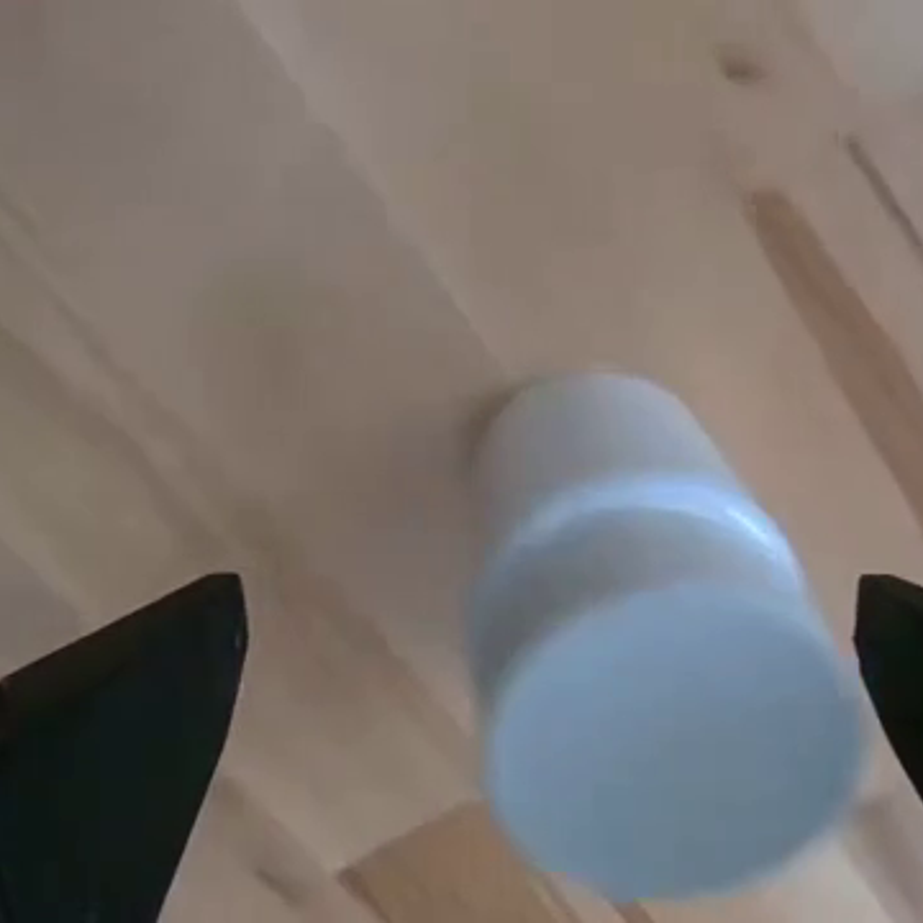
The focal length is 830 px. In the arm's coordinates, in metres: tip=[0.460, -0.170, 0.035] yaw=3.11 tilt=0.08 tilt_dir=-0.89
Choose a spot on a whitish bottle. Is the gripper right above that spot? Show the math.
Whitish bottle: pixel (647, 639)
Spot straight below the gripper: (559, 606)
Gap right in the image: about 0.006 m
Gap up in the image: about 0.014 m (measured parallel to the ground, though from here the point appears below the landing spot)
Image right, in the arm's axes = (cos(yaw), sin(yaw)) = (cos(3.11), sin(3.11)) = (-1.000, 0.032)
Image up, in the arm's axes = (-sin(yaw), cos(yaw)) = (-0.032, -1.000)
Move = gap right * image right + gap up * image up = 0.006 * (-1.000, 0.032) + 0.014 * (-0.032, -1.000) = (-0.006, -0.014) m
Target = tip + move = (0.460, -0.170) + (-0.006, -0.014) = (0.454, -0.184) m
Length of the move = sqrt((-0.006)^2 + (-0.014)^2) = 0.015 m
Lined up (within 0.02 m)? 0.015 < 0.02, so yes
